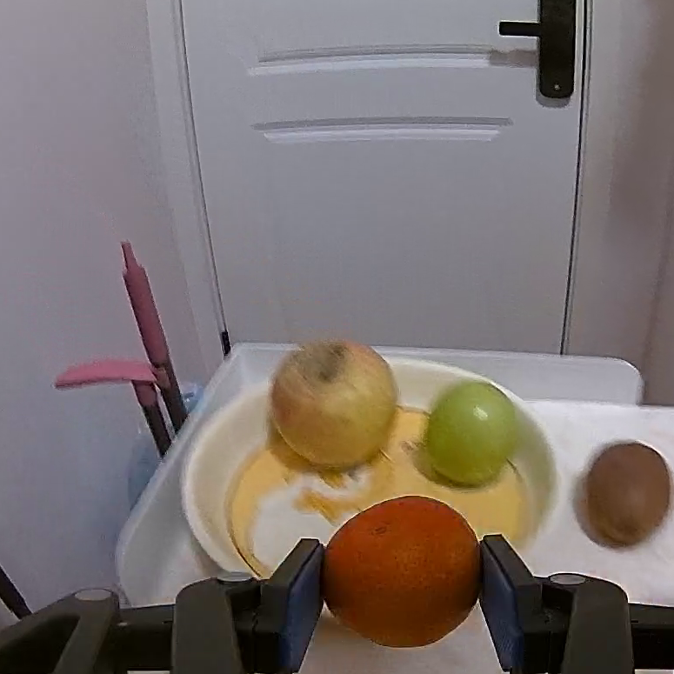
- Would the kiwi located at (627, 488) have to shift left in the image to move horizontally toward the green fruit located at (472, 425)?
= yes
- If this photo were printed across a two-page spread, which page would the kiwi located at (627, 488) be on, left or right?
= right
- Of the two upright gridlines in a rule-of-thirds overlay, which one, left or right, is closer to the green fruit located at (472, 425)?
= right
